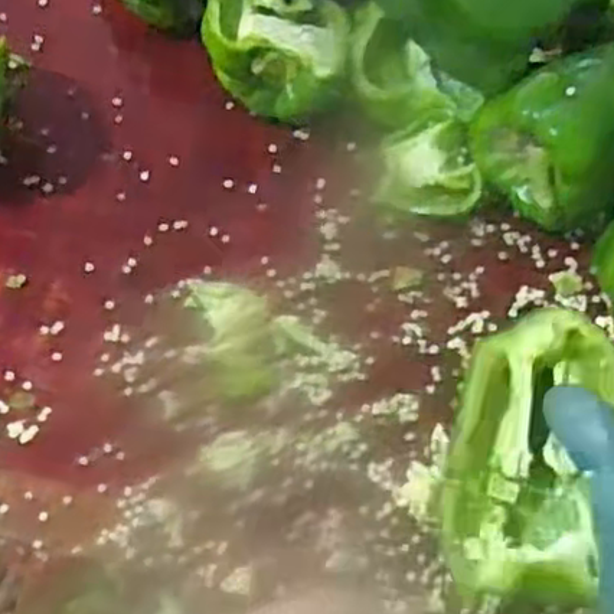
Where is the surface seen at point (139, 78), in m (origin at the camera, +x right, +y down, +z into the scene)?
(-0.098, -0.132, 0.545)

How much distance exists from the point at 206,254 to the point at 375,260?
90 mm

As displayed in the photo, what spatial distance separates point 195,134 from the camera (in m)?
0.528

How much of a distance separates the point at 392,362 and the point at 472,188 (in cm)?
10.4

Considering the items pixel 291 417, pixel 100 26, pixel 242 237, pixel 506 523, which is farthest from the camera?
pixel 100 26

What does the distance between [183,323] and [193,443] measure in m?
0.065

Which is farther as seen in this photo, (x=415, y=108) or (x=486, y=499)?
(x=415, y=108)

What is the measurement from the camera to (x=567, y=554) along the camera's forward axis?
388 mm

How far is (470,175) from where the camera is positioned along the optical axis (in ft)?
1.637

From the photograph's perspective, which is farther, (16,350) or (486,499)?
(16,350)

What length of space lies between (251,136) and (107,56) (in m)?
0.103

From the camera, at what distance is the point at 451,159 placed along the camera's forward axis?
505mm

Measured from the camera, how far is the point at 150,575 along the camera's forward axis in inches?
16.63

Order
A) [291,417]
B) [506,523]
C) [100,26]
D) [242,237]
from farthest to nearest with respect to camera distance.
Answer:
[100,26] → [242,237] → [291,417] → [506,523]

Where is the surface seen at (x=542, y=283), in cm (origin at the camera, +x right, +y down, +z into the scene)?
(12.3, -1.2, 49.6)

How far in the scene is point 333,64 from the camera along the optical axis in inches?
19.81

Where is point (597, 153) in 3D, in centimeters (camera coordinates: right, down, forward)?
(14.0, -7.4, 46.5)

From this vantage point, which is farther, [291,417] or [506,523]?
[291,417]

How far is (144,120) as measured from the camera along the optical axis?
0.532 m

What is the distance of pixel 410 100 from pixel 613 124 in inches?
4.20

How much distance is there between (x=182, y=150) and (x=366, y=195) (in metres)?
0.106

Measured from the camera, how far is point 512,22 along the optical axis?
1.614 ft

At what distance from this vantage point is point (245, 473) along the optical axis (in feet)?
1.456
